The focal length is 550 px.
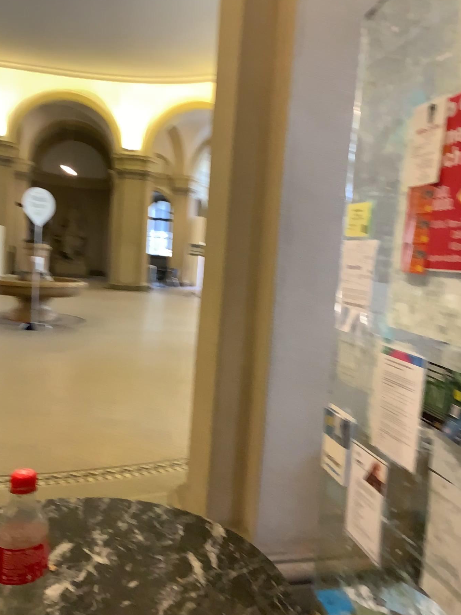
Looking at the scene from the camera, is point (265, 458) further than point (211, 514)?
No

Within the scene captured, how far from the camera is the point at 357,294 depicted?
1.74 meters

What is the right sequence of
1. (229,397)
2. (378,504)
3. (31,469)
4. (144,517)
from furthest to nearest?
(31,469)
(229,397)
(378,504)
(144,517)

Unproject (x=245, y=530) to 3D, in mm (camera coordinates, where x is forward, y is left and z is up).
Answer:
(2506, -65, -1013)

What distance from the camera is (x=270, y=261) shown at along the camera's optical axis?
243cm

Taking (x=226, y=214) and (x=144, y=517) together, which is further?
(x=226, y=214)

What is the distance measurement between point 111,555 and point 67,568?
69 millimetres

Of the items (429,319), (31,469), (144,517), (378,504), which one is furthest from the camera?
(31,469)

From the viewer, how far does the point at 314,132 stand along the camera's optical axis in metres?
2.35

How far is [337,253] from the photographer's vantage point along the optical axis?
2427 mm

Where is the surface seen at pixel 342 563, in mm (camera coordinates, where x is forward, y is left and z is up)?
(2484, -503, -1153)

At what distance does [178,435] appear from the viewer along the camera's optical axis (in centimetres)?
453

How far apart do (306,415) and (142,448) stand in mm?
2143

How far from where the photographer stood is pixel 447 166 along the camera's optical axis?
4.24 ft

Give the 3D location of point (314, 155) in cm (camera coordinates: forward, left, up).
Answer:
(236, -36, 66)

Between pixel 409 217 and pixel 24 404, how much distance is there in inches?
168

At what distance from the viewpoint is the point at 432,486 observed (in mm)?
1341

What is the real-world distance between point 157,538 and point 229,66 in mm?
2217

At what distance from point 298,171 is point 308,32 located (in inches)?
22.7

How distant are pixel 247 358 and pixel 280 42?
56.5 inches

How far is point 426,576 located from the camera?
1345 mm

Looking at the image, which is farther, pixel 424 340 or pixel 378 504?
pixel 378 504

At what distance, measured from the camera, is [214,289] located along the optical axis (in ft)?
8.61
